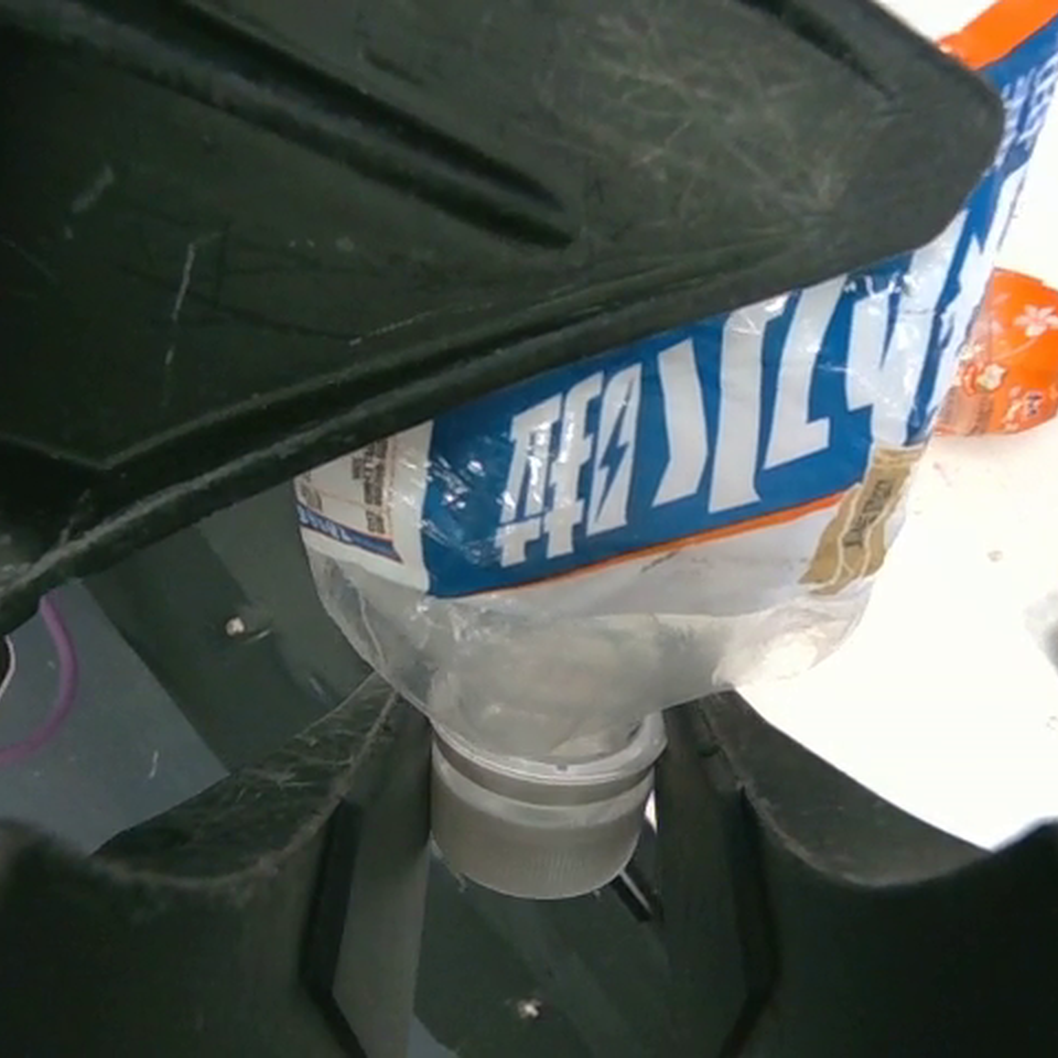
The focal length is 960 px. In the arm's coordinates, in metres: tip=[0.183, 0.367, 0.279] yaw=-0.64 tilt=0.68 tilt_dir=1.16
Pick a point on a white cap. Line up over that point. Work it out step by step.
White cap: at (534, 816)
Where the gripper would land: (544, 644)
Offset right in the image ≈ 0.006 m
Offset up in the image ≈ -0.007 m
Image right, in the arm's axes = (cos(yaw), sin(yaw)) = (cos(-0.64), sin(-0.64)) = (0.802, -0.597)
Image up, in the arm's axes = (-sin(yaw), cos(yaw)) = (0.597, 0.802)
Move = offset right * image right + offset up * image up = 0.006 * (0.802, -0.597) + (-0.007) * (0.597, 0.802) = (0.001, -0.009) m
Goal = tip + move = (0.183, 0.367) + (0.001, -0.009) = (0.184, 0.358) m
Distance to move = sqrt(0.001^2 + (-0.009)^2) = 0.009 m
Lined up before moving (within 0.02 m)? 0.009 < 0.02, so yes
